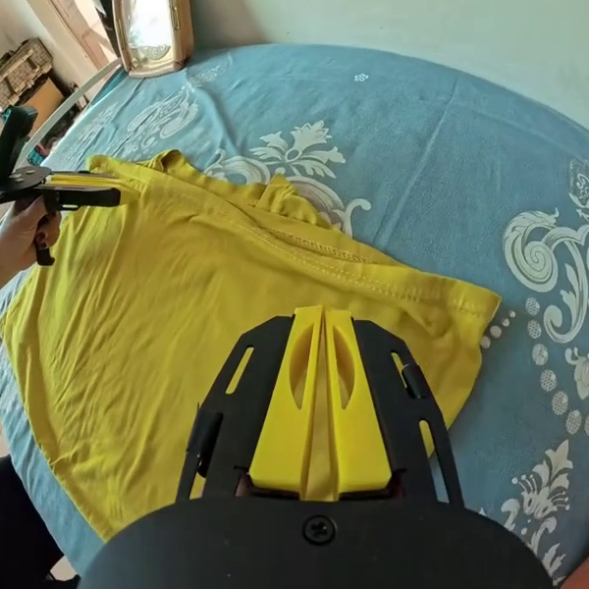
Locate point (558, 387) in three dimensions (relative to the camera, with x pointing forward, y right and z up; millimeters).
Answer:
(167, 239, -80)

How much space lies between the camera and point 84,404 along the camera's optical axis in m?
0.28

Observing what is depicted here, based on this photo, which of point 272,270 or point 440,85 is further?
point 440,85

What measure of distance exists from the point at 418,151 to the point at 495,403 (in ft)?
0.98

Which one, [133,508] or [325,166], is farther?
[325,166]

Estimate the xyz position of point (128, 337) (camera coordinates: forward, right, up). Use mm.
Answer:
(298, -202, -47)

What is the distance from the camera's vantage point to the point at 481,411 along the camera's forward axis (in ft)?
0.60

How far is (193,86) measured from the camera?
524mm

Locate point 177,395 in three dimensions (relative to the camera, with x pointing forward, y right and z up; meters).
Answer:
(0.250, -0.119, -0.097)

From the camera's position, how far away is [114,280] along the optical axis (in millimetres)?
339

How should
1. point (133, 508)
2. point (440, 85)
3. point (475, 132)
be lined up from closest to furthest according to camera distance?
1. point (133, 508)
2. point (475, 132)
3. point (440, 85)

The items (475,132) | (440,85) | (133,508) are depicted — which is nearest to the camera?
(133,508)

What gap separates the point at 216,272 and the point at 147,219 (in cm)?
16.8

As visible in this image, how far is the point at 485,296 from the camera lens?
0.657ft

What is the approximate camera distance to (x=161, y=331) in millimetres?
287

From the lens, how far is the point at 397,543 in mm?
37

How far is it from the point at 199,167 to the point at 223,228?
15.3 cm

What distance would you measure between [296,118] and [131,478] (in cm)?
51.7

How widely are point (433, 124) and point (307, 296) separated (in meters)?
0.30

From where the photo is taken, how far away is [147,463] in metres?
0.23

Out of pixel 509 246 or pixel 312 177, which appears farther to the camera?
pixel 312 177

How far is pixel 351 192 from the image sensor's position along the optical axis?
0.987 feet

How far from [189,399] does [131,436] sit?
9.3 centimetres
